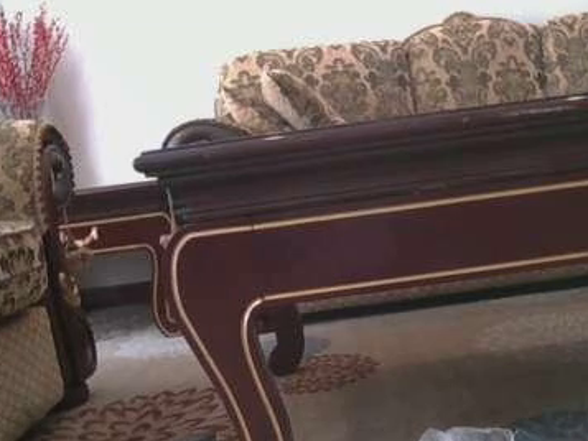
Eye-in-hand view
Prompt: Say which is nearer to the lens: the spot at pixel 513,12 or the spot at pixel 127,364.
Response: The spot at pixel 127,364.

Prompt: So which is further, the spot at pixel 392,400 or the spot at pixel 583,2?
Response: The spot at pixel 583,2.

Prompt: Is the spot at pixel 585,387 located more distant from the camera compared to the spot at pixel 438,308?
Response: No.

Prompt: Estimate how far from the lens the spot at pixel 447,132 is.
Response: 0.78 m.

Prompt: What's the spatial distance between the spot at pixel 127,364 and the spot at pixel 583,2?
Response: 2.38 m.

